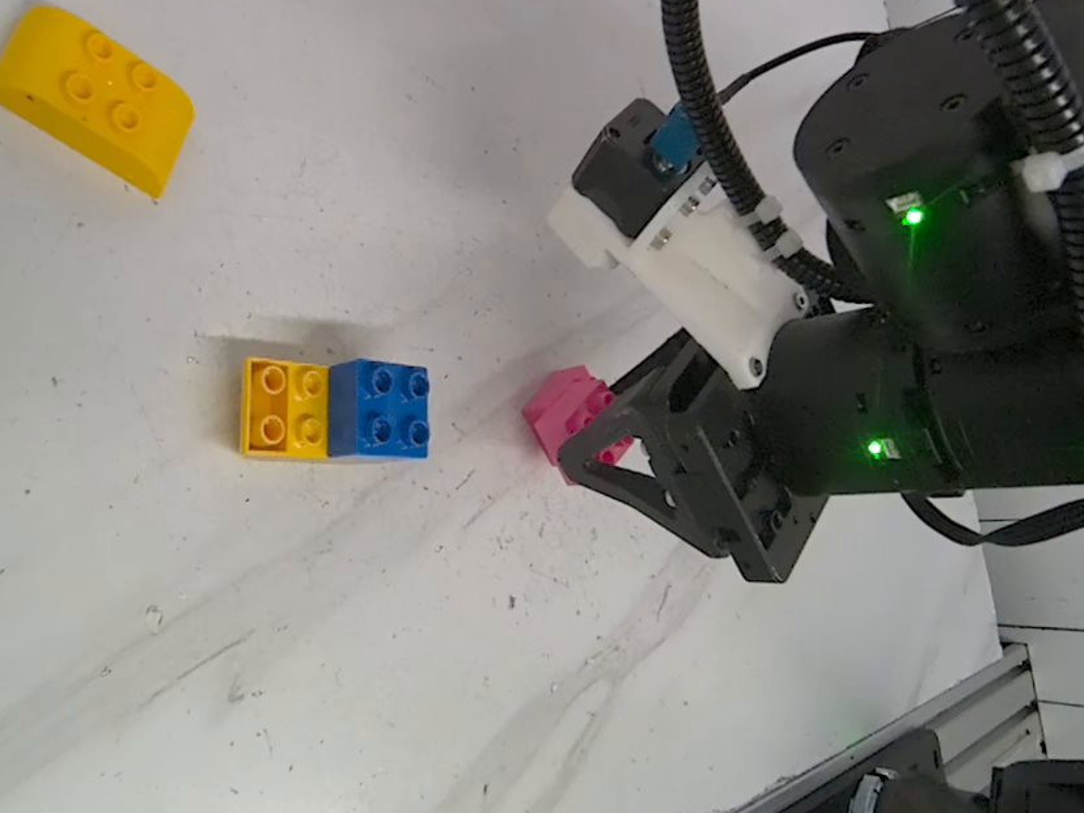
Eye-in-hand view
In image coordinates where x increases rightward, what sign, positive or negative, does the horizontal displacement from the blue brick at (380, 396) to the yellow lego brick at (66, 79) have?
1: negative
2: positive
1
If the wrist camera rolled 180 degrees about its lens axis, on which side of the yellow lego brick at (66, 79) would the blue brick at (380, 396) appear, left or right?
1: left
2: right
1
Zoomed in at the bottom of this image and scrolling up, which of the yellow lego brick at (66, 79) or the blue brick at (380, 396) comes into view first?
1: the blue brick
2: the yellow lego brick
1
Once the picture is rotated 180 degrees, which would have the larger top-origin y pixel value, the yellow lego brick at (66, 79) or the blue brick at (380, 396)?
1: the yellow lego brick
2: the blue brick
1
